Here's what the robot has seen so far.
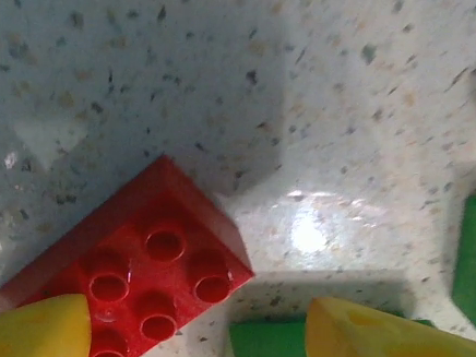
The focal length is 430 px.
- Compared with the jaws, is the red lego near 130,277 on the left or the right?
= left
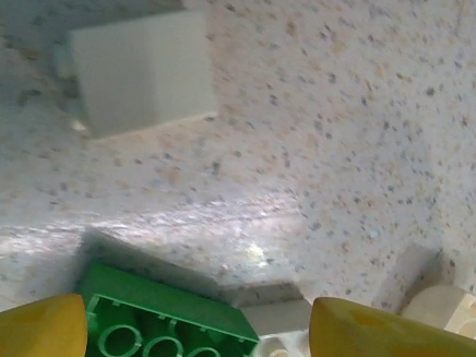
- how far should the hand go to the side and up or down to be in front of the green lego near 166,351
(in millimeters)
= left 10 and down 52
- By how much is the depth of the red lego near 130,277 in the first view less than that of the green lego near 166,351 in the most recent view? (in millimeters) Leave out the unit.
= 54
